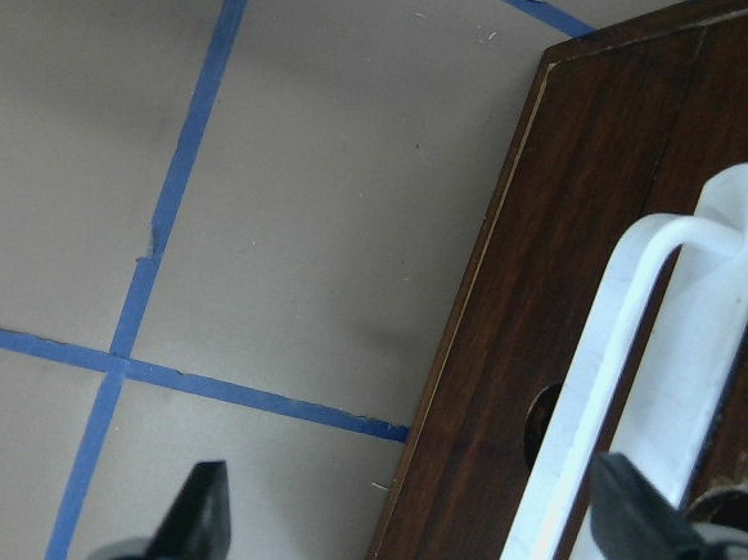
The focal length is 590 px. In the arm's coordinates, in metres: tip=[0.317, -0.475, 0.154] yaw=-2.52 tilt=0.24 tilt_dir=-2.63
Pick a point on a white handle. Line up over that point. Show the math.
White handle: pixel (728, 229)
Going straight down, the gripper lands at: (312, 330)
Error right in the picture ~ 0.094 m
Error up in the picture ~ 0.062 m
Picture right, in the arm's axes = (cos(yaw), sin(yaw)) = (cos(-2.52), sin(-2.52)) = (-0.813, -0.582)
Picture up, in the arm's axes = (-sin(yaw), cos(yaw)) = (0.582, -0.813)
Move = error right * picture right + error up * picture up = 0.094 * (-0.813, -0.582) + 0.062 * (0.582, -0.813) = (-0.040, -0.105) m
Goal = tip + move = (0.317, -0.475) + (-0.040, -0.105) = (0.277, -0.580) m
Length of the move = sqrt((-0.040)**2 + (-0.105)**2) = 0.112 m
Lined up before moving (within 0.02 m)? 0.112 >= 0.02, so no
